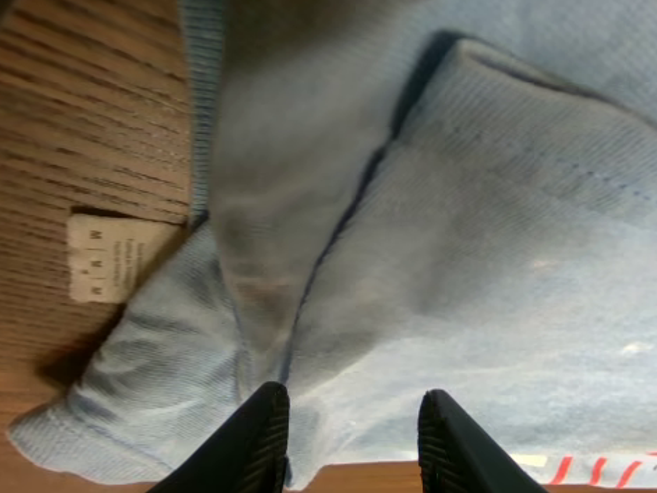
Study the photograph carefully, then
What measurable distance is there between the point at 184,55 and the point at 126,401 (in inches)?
3.22

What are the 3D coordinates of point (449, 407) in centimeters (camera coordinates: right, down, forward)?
(2.2, 2.9, 8.0)

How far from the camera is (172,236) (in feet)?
0.336

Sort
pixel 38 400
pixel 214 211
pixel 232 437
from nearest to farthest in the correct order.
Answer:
pixel 232 437
pixel 214 211
pixel 38 400

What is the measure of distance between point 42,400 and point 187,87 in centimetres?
11.5

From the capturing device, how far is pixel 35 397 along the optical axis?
0.462 ft

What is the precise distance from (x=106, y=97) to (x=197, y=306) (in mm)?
48

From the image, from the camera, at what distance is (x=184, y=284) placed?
0.103 m

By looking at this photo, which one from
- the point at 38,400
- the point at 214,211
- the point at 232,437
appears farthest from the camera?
the point at 38,400

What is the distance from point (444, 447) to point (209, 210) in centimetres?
6.2

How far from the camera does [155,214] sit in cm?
9.8

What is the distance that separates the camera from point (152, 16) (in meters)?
0.072

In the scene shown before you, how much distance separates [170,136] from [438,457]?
0.245ft

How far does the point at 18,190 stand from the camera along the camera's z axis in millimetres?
92

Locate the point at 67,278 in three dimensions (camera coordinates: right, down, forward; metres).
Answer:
(-0.061, 0.007, 0.109)

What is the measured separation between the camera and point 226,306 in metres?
0.106

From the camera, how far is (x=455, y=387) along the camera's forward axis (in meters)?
0.134

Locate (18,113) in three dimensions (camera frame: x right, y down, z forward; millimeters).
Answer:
(-53, -23, 81)

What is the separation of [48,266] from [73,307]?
0.015 meters

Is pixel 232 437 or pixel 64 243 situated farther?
pixel 64 243

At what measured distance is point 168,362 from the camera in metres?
0.111

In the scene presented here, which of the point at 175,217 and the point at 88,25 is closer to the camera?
the point at 88,25

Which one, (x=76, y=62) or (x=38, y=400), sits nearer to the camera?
(x=76, y=62)
